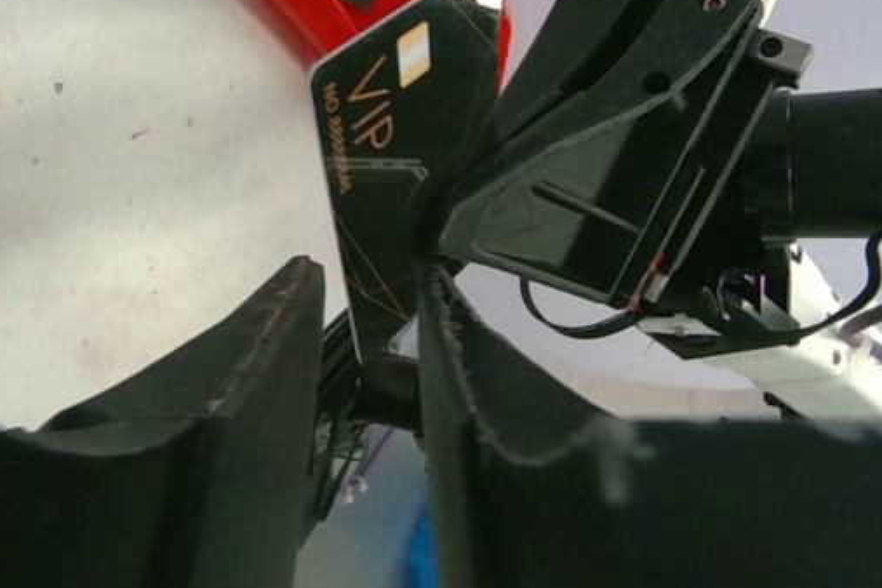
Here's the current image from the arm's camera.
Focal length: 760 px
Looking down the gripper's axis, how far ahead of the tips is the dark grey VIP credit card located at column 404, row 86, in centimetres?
3.5 centimetres
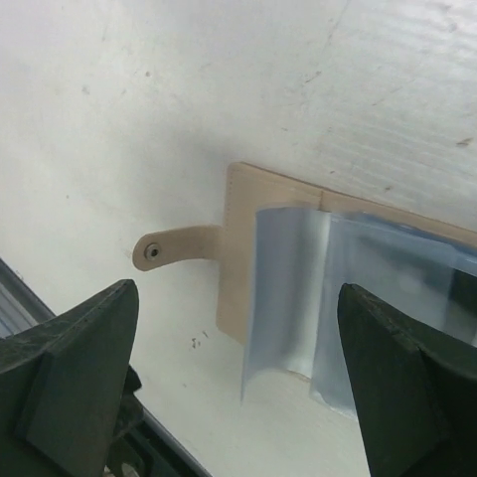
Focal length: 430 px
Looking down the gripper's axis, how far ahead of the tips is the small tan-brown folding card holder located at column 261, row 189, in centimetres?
7.9 centimetres
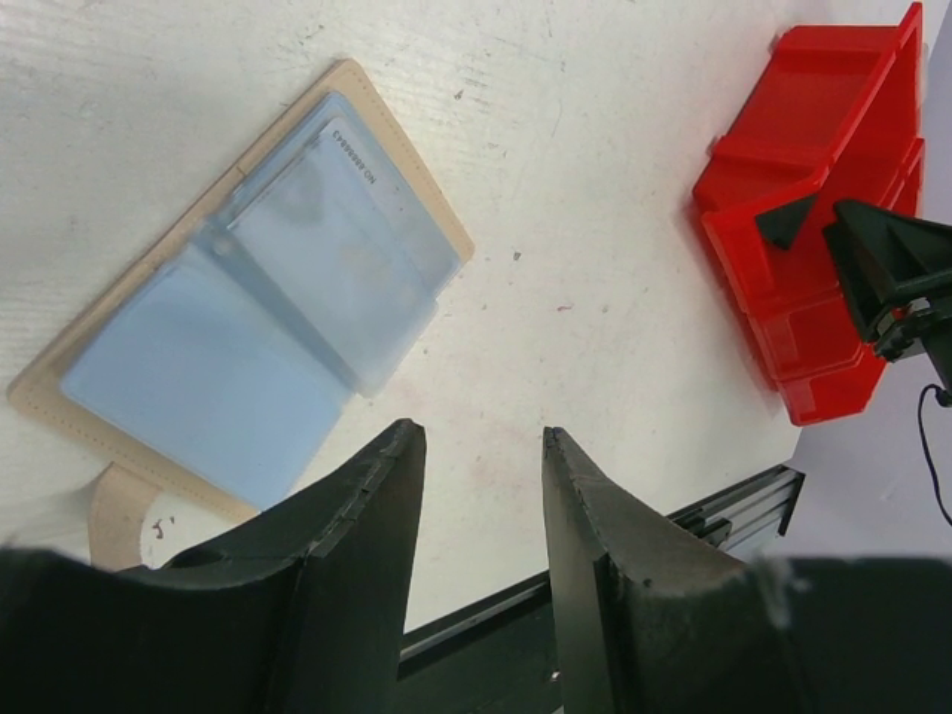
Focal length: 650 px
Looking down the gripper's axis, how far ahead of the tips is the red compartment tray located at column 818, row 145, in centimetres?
26.7 centimetres
